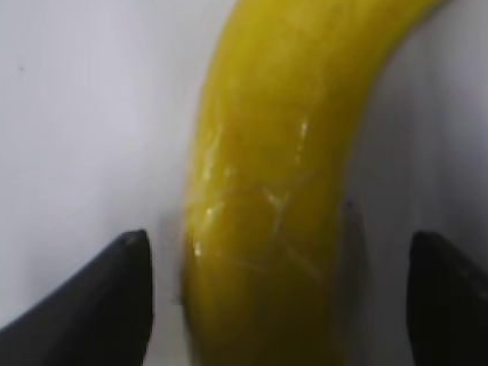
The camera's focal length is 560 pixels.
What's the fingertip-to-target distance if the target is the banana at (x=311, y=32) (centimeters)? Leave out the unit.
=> 5.2
